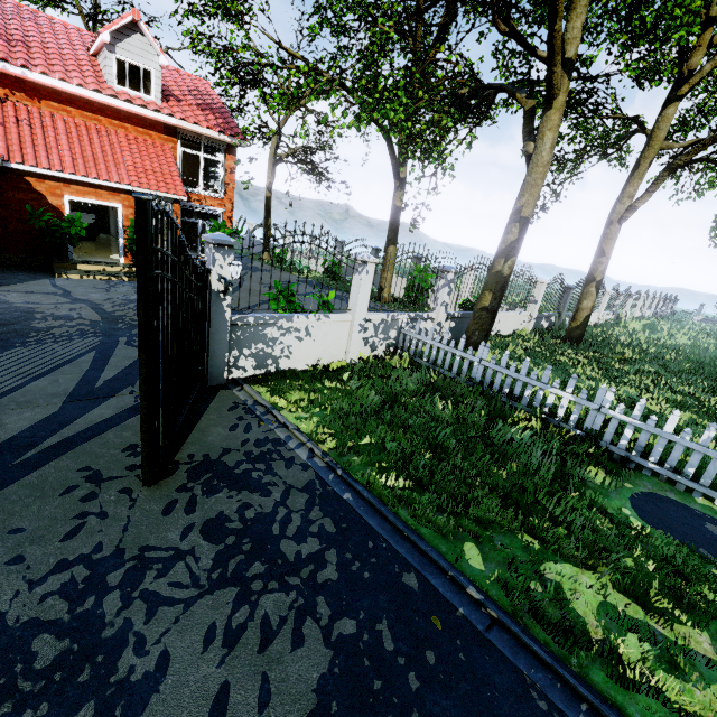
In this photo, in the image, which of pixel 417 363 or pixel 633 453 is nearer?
pixel 633 453

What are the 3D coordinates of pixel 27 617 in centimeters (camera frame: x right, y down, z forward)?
(-237, 185, 256)

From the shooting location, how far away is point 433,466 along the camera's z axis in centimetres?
499

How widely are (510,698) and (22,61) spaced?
20121 mm

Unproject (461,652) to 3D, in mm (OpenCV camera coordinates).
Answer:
(818, 2347, 2861)

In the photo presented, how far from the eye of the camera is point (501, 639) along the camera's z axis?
3031 millimetres

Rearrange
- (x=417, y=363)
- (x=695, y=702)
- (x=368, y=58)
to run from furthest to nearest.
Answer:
(x=368, y=58)
(x=417, y=363)
(x=695, y=702)

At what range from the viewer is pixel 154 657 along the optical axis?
247 centimetres

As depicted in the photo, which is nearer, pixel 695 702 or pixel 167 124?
pixel 695 702

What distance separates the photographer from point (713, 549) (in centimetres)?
444

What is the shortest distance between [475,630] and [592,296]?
12931mm

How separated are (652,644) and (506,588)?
126 cm

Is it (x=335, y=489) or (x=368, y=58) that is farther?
(x=368, y=58)

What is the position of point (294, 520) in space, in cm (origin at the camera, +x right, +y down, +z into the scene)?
(-69, 173, 384)

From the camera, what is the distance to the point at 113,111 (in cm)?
1442

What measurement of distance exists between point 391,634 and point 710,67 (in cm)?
1618

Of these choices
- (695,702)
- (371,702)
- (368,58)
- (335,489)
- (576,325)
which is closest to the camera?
(371,702)

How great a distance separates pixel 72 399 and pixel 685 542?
851 centimetres

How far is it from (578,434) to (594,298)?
829 centimetres

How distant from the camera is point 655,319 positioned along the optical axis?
3164 centimetres

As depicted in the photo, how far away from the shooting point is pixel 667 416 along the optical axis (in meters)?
7.89

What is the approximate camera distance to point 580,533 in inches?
168

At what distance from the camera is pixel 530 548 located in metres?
4.02
